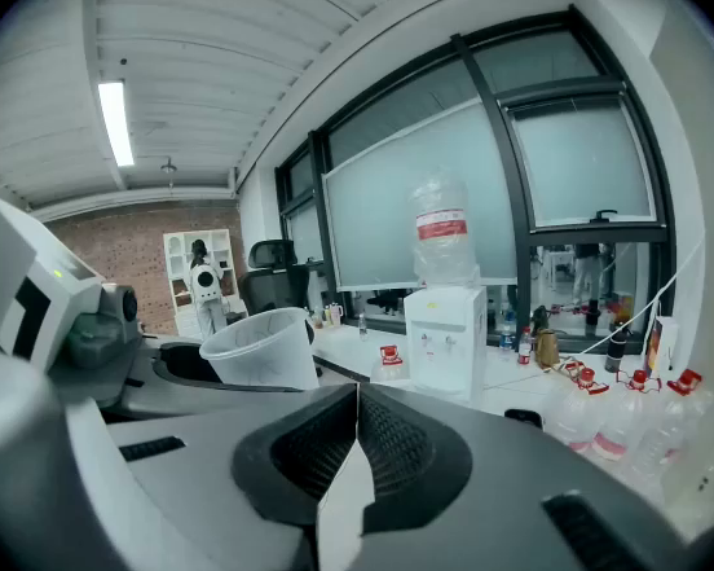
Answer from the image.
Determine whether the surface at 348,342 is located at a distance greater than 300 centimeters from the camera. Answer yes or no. no
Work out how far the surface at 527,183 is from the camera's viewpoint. ~79.6 centimeters
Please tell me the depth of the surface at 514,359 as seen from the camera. ~88.0 centimeters
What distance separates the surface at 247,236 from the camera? ~295.7 centimeters
